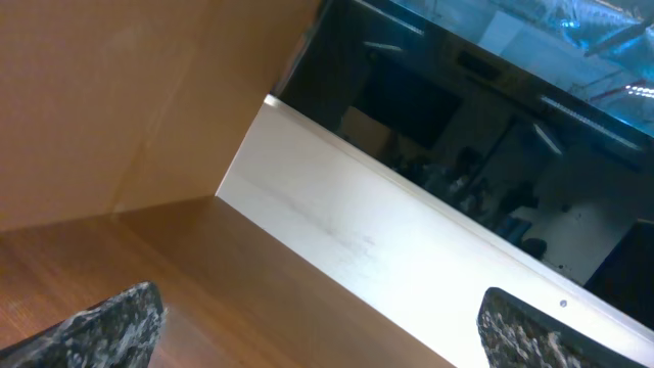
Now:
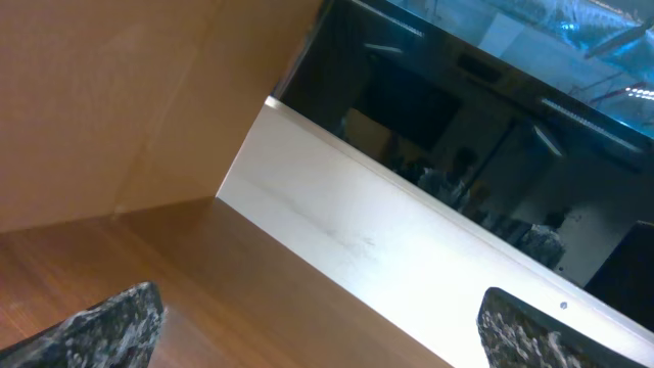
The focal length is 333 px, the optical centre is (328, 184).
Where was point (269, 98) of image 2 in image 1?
[268, 97]
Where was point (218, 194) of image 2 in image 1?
[217, 193]
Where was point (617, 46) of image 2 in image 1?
[617, 44]
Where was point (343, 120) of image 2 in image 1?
[343, 118]
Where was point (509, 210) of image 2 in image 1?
[509, 208]
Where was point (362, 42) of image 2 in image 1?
[361, 40]
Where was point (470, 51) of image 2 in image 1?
[470, 49]
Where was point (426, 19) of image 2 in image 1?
[426, 17]
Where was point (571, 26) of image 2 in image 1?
[571, 23]
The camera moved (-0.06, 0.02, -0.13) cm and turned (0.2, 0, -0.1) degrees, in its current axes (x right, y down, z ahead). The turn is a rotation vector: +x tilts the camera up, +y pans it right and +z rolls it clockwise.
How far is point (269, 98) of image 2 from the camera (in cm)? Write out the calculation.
Match in image 1: (268, 97)
Lens distortion: small
With the camera's turn undone = (268, 97) rotated by (-0.2, 0, 0.1) degrees = (268, 98)
Disparity in x = 268 - 269 = -1 px, too small to triangulate
Estimated depth ≈ 108.7 cm
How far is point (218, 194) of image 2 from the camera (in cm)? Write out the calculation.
Match in image 1: (217, 193)
Lens distortion: small
With the camera's turn undone = (217, 193) rotated by (-0.2, 0, 0.1) degrees = (217, 194)
Disparity in x = 217 - 218 = -1 px, too small to triangulate
Estimated depth ≈ 112.2 cm
